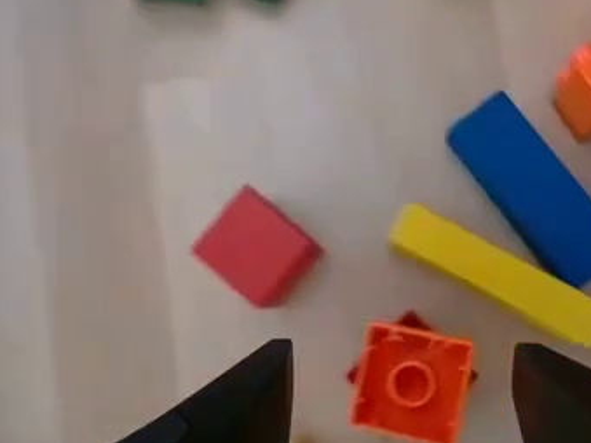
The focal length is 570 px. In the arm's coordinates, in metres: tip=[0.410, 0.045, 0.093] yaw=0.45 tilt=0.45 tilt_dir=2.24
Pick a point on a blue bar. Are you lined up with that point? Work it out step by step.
Blue bar: at (532, 185)
Where the gripper would land: (393, 351)
Offset right in the image ≈ 0.049 m
Offset up in the image ≈ 0.056 m
Image right, in the arm's axes = (cos(yaw), sin(yaw)) = (cos(0.45), sin(0.45)) = (0.900, 0.435)
Image up, in the arm's axes = (-sin(yaw), cos(yaw)) = (-0.435, 0.900)
Move = offset right × image right + offset up × image up = 0.049 × (0.900, 0.435) + 0.056 × (-0.435, 0.900) = (0.020, 0.072) m
Goal = tip + move = (0.410, 0.045) + (0.020, 0.072) = (0.430, 0.117) m
Length of the move = √(0.020² + 0.072²) = 0.075 m
Lined up (within 0.02 m)? 0.075 ≥ 0.02, so no
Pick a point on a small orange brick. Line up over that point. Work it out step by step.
Small orange brick: at (412, 384)
Where the gripper would land: (393, 351)
Offset right in the image ≈ 0.006 m
Offset up in the image ≈ -0.010 m
Image right, in the arm's axes = (cos(yaw), sin(yaw)) = (cos(0.45), sin(0.45)) = (0.900, 0.435)
Image up, in the arm's axes = (-sin(yaw), cos(yaw)) = (-0.435, 0.900)
Move = offset right × image right + offset up × image up = 0.006 × (0.900, 0.435) + (-0.010) × (-0.435, 0.900) = (0.010, -0.006) m
Goal = tip + move = (0.410, 0.045) + (0.010, -0.006) = (0.420, 0.039) m
Length of the move = √(0.010² + (-0.006)²) = 0.012 m
Lined up before moving (within 0.02 m)? 0.012 < 0.02, so yes
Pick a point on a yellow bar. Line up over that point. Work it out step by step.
Yellow bar: at (497, 274)
Where the gripper would land: (393, 351)
Offset right in the image ≈ 0.035 m
Offset up in the image ≈ 0.024 m
Image right, in the arm's axes = (cos(yaw), sin(yaw)) = (cos(0.45), sin(0.45)) = (0.900, 0.435)
Image up, in the arm's axes = (-sin(yaw), cos(yaw)) = (-0.435, 0.900)
Move = offset right × image right + offset up × image up = 0.035 × (0.900, 0.435) + 0.024 × (-0.435, 0.900) = (0.021, 0.037) m
Goal = tip + move = (0.410, 0.045) + (0.021, 0.037) = (0.431, 0.082) m
Length of the move = √(0.021² + 0.037²) = 0.043 m
Lined up before moving (within 0.02 m)? 0.043 ≥ 0.02, so no
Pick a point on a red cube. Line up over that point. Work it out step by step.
Red cube: at (255, 243)
Where the gripper would land: (393, 351)
Offset right in the image ≈ -0.044 m
Offset up in the image ≈ 0.035 m
Image right, in the arm's axes = (cos(yaw), sin(yaw)) = (cos(0.45), sin(0.45)) = (0.900, 0.435)
Image up, in the arm's axes = (-sin(yaw), cos(yaw)) = (-0.435, 0.900)
Move = offset right × image right + offset up × image up = -0.044 × (0.900, 0.435) + 0.035 × (-0.435, 0.900) = (-0.055, 0.012) m
Goal = tip + move = (0.410, 0.045) + (-0.055, 0.012) = (0.355, 0.057) m
Length of the move = √((-0.055)² + 0.012²) = 0.056 m
Lined up before moving (within 0.02 m)? 0.056 ≥ 0.02, so no
